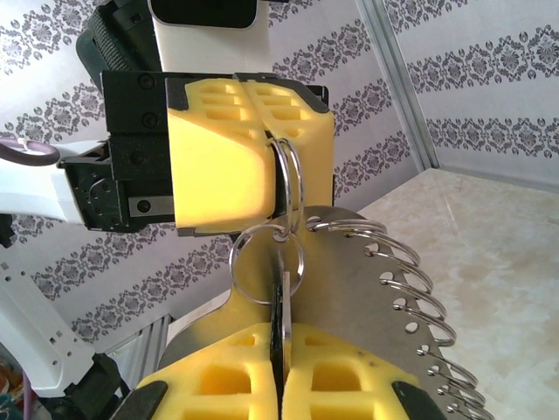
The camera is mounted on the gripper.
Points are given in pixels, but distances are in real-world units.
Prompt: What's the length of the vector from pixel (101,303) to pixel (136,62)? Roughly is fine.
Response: About 71 centimetres.

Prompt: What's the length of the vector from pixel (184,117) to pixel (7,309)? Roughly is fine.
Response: About 42 centimetres.

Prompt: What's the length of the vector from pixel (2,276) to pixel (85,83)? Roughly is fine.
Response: About 43 centimetres.

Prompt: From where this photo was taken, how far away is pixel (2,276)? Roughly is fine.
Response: 37 centimetres.

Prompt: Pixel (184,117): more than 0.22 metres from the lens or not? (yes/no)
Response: no

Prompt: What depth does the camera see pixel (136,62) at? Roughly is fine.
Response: Around 20 centimetres.

